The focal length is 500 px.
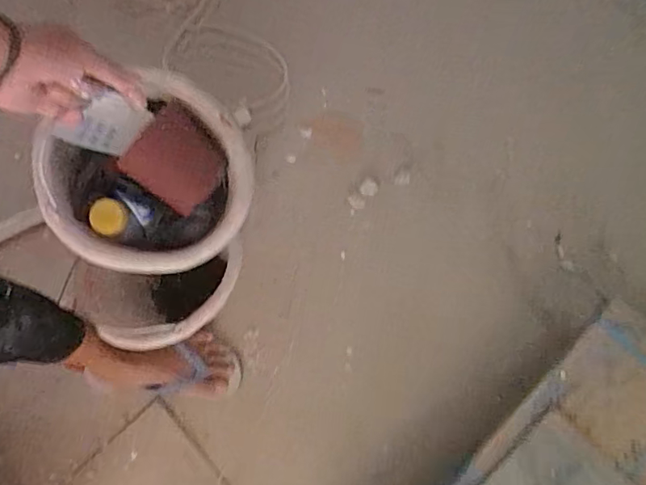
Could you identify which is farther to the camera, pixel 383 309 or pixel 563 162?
pixel 563 162

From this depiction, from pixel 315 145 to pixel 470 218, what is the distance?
0.337 m

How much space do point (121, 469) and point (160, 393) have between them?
0.436 ft

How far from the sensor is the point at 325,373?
0.871 metres

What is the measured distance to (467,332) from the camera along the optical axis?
0.864 metres

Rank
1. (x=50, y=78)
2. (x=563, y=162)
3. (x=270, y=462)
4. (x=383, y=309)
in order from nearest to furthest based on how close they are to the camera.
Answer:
(x=50, y=78) < (x=270, y=462) < (x=383, y=309) < (x=563, y=162)

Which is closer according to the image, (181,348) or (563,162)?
(181,348)

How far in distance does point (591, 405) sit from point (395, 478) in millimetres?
314

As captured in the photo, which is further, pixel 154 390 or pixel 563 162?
pixel 563 162

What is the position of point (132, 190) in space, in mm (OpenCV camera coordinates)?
(-240, -66, 633)

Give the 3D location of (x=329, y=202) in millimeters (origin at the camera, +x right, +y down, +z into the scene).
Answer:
(12, -79, 990)

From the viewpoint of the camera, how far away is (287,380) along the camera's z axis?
87.3 centimetres

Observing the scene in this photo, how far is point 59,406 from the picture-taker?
85.6cm

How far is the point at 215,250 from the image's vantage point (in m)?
0.629

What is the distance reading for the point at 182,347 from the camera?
841mm

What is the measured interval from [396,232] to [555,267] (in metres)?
0.295

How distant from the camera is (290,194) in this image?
99.0 centimetres

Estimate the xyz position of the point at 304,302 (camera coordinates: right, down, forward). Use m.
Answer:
(-0.035, 0.111, 0.927)

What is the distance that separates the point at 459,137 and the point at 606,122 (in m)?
0.334

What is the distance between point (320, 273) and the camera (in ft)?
3.120

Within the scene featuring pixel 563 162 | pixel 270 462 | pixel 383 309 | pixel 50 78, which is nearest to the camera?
pixel 50 78

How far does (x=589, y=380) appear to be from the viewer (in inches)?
27.45

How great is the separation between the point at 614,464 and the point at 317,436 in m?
0.434
